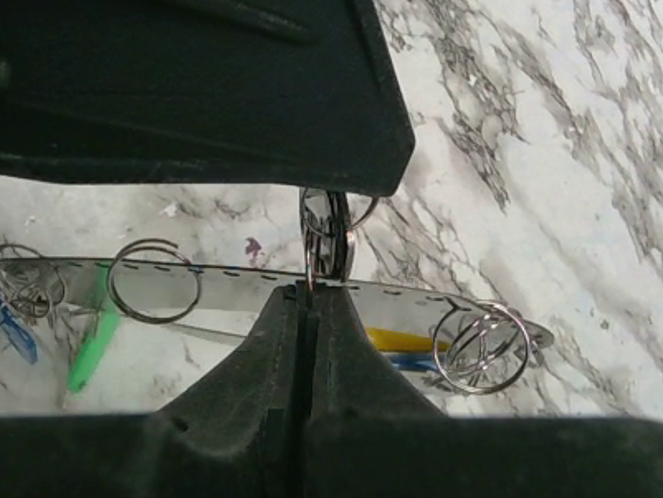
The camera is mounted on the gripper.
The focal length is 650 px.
Depth of the spot at (569, 43) from the viewer? 477 millimeters
How much distance separates the camera from the spot at (2, 184)? 299 millimeters
is the spot at (162, 222) more distant from the lens than the spot at (192, 48)
Answer yes or no. Yes
Camera-to-spot at (465, 133) range? 416 millimeters
Estimate depth: the spot at (232, 23). 91 millimeters
what depth is the spot at (495, 86) at 436 millimeters
